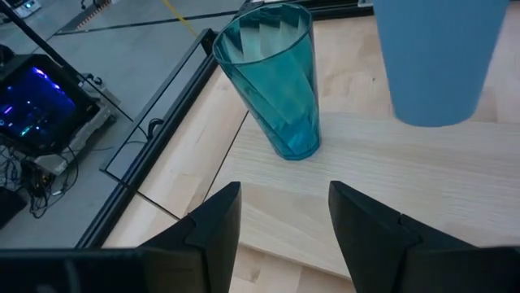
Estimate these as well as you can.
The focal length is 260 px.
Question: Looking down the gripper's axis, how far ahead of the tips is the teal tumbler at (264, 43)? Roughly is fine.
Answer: The teal tumbler at (264, 43) is 19 cm ahead.

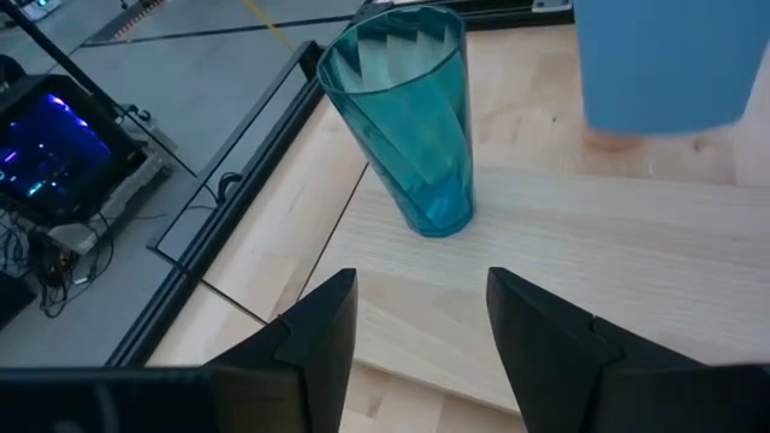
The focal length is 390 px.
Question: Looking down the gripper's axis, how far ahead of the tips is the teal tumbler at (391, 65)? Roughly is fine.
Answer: The teal tumbler at (391, 65) is 19 cm ahead.

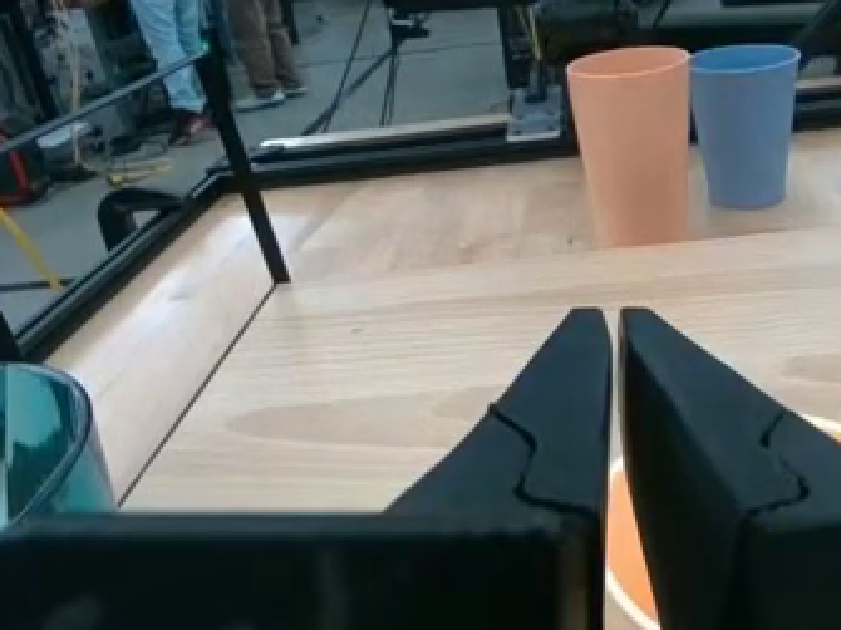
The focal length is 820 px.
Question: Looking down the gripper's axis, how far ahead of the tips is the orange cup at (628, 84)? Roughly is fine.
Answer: The orange cup at (628, 84) is 38 cm ahead.

